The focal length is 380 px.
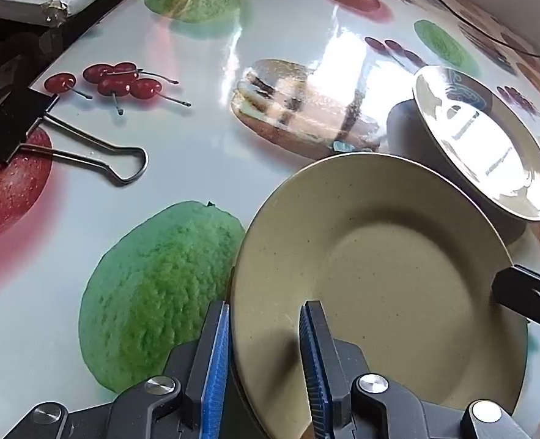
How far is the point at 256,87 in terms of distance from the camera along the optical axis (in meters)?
0.219

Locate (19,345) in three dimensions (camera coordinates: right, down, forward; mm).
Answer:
(-95, 48, 114)

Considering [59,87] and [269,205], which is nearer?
[269,205]

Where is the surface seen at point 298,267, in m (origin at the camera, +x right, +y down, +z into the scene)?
(0.010, 0.018, 0.136)

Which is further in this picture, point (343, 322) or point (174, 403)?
point (343, 322)

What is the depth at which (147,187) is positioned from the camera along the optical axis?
0.541ft

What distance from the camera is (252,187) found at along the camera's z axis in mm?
181

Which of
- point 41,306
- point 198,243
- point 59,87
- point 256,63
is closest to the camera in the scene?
point 41,306

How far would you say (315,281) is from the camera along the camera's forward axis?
0.140m

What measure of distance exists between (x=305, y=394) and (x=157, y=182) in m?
0.112

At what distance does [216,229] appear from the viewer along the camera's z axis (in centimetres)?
16.4

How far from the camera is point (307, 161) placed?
0.200 meters

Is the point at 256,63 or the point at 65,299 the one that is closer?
the point at 65,299

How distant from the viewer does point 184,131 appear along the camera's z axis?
0.614ft

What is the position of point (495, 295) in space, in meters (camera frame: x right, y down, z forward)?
(0.109, 0.037, 0.156)

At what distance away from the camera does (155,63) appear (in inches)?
8.18

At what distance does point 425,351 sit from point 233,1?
0.280 m

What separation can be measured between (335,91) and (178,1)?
140 millimetres

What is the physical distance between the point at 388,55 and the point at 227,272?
0.244m

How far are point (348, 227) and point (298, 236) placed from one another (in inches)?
1.06

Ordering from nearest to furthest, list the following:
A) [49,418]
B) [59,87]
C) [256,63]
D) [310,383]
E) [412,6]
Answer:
1. [49,418]
2. [310,383]
3. [59,87]
4. [256,63]
5. [412,6]

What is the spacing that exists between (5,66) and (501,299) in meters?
0.653

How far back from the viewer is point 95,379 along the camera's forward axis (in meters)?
0.118
